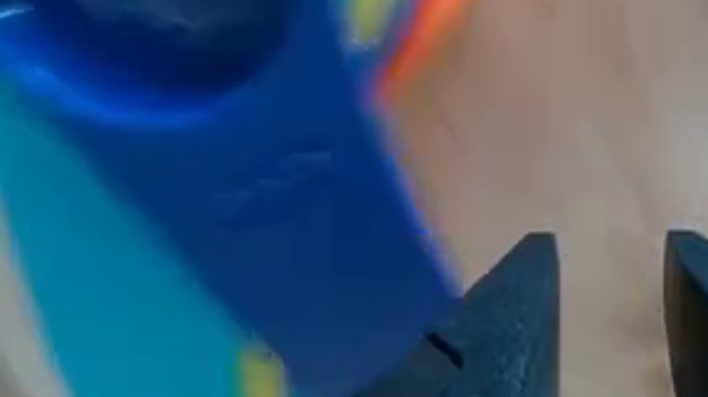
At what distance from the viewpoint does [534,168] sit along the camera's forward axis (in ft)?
0.575

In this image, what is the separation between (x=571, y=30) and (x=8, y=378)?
0.593 feet

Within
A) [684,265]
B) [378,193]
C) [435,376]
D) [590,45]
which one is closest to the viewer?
[435,376]

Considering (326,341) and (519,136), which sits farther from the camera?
(519,136)

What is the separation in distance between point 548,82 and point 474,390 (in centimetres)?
11.4

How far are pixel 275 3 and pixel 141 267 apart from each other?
0.152ft

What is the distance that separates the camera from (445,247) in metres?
0.189

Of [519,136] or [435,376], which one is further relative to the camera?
[519,136]

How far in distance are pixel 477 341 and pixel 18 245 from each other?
0.294 ft

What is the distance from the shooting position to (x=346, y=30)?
107 millimetres

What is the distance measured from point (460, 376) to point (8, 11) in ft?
0.291

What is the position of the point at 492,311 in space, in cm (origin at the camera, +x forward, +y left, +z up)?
(8.0, -1.4, -1.1)

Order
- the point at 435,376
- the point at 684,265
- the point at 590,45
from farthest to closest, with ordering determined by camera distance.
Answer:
the point at 590,45 → the point at 684,265 → the point at 435,376

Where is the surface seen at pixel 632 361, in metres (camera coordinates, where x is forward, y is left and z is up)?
(0.184, -0.065, -0.039)

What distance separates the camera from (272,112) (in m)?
0.112

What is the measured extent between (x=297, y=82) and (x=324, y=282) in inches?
1.19

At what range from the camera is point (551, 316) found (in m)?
0.084

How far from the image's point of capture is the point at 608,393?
18.9cm

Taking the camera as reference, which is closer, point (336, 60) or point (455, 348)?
point (455, 348)

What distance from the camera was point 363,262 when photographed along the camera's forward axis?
118 mm

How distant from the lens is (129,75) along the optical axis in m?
0.123

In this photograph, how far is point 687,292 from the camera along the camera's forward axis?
8.7 centimetres

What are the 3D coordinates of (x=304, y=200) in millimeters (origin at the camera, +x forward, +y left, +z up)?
(116, 6, 0)
